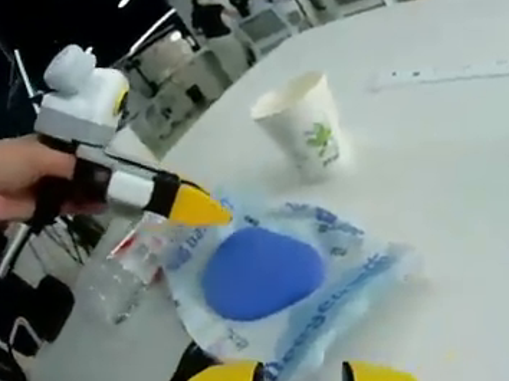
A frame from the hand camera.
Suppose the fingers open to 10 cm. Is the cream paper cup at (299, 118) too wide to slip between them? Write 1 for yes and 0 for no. 0
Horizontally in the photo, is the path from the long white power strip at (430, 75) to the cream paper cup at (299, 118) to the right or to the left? left
